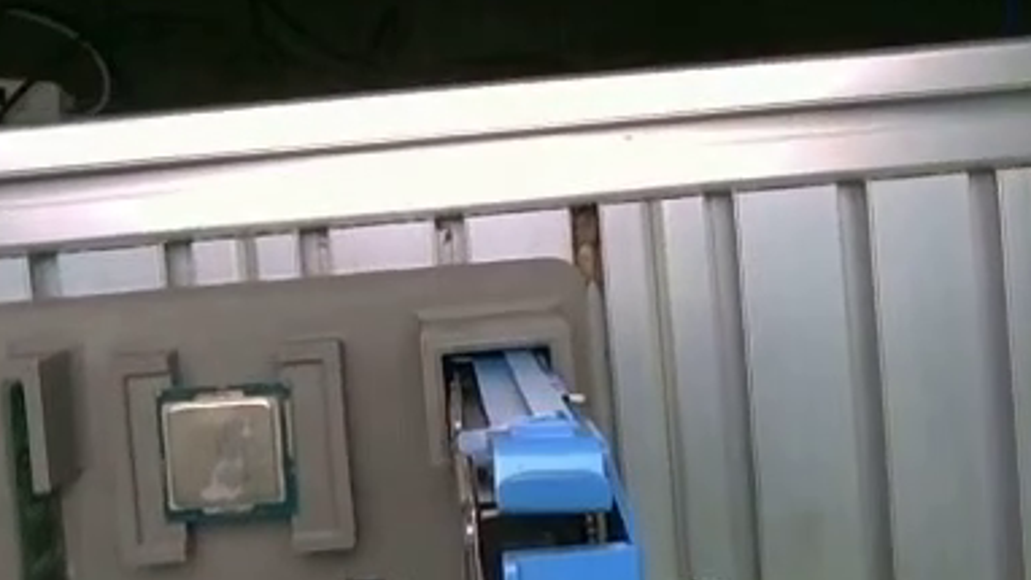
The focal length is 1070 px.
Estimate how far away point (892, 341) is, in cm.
32.0
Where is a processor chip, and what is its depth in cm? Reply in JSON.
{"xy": [222, 435], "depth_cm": 29.5}
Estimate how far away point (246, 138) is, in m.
0.31
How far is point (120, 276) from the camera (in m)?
0.31
